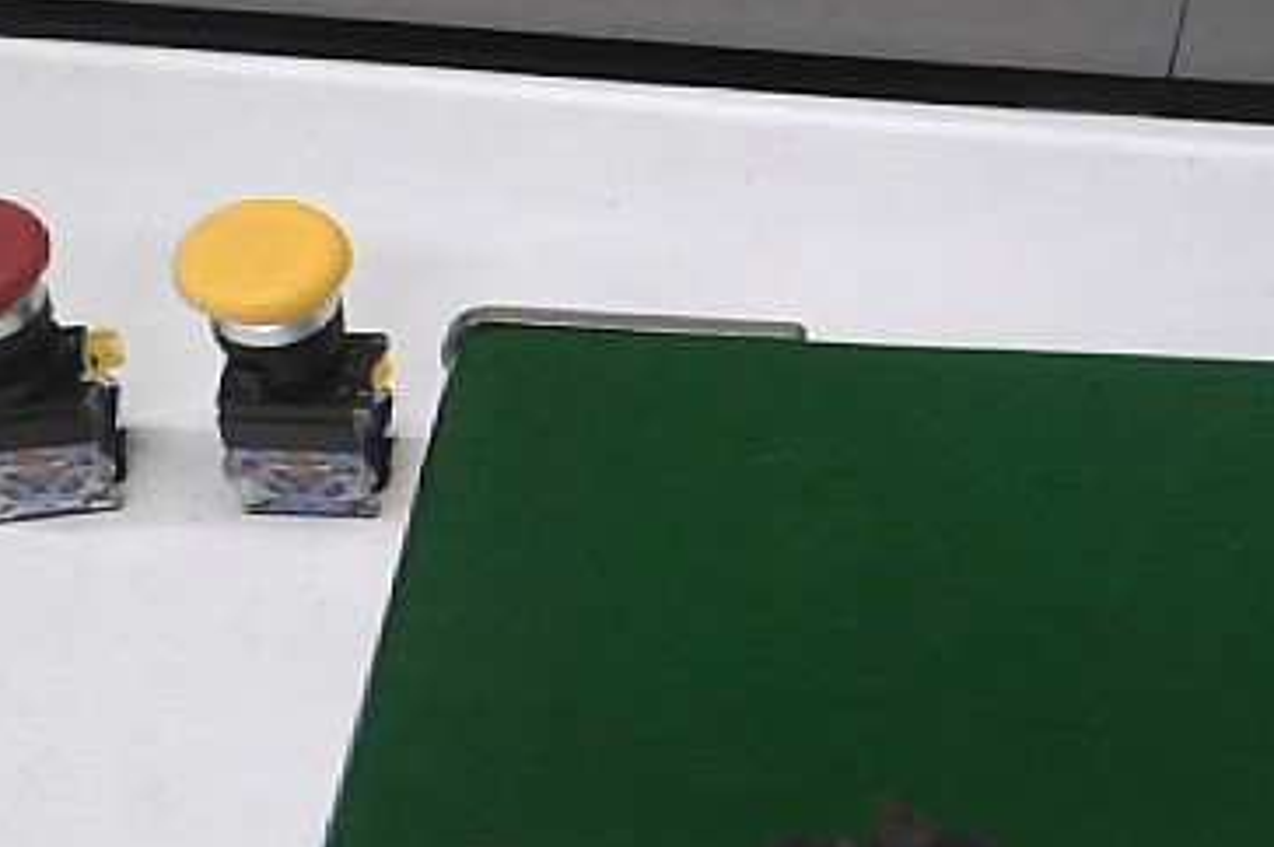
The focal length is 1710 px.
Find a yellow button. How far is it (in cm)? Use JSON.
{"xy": [253, 264], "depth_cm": 38.2}
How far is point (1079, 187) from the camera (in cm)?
53.0
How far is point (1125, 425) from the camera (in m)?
0.371
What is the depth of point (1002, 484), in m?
0.359
